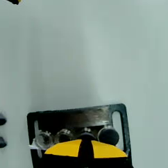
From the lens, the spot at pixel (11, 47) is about 22.1cm away.
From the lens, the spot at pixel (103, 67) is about 20.9cm away.
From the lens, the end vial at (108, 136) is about 13.0cm away.
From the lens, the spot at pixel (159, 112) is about 19.4cm away.
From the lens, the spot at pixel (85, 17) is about 22.8cm away.
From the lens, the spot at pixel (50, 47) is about 21.8cm away.
